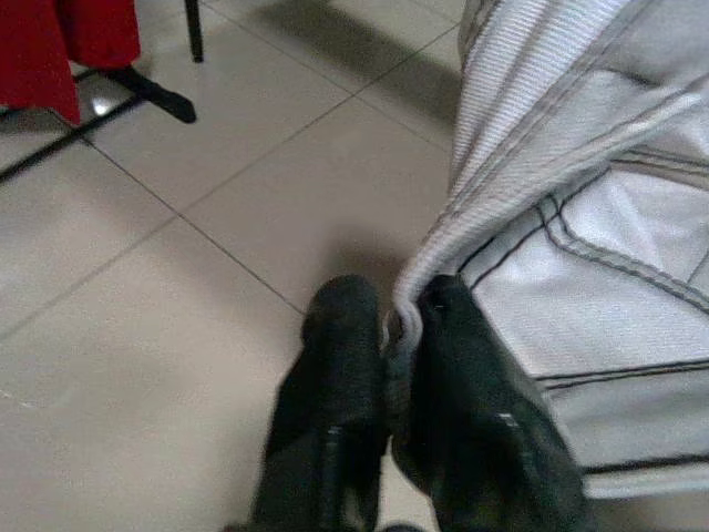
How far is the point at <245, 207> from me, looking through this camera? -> 86.2 centimeters
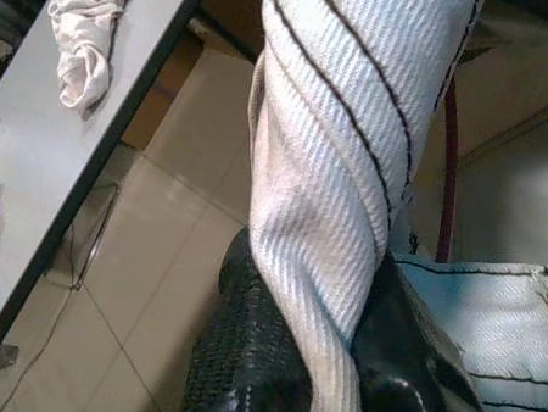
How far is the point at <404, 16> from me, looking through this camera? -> 6.6 centimeters
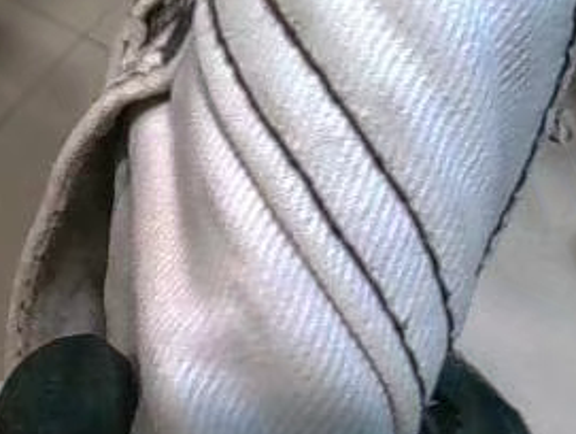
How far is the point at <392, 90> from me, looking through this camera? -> 7.2 centimeters
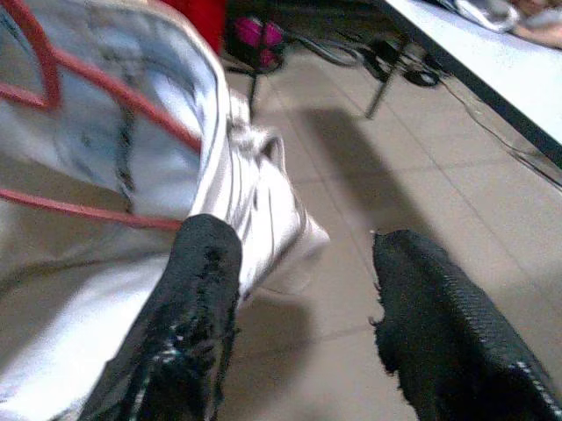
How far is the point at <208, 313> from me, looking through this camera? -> 6.4 centimeters
